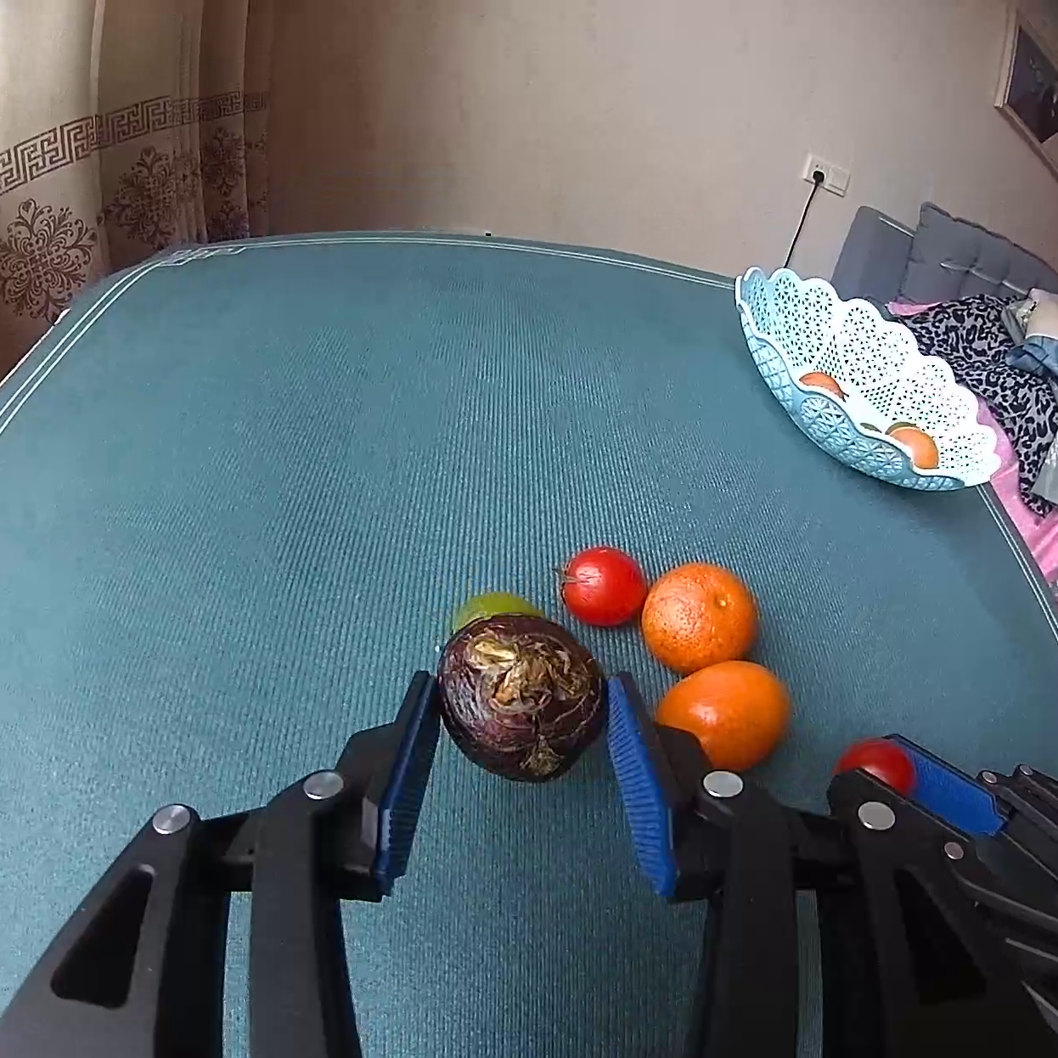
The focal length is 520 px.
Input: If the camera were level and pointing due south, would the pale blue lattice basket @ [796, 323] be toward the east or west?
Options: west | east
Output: west
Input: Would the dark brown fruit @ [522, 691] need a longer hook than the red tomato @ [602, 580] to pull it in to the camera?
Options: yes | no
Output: no
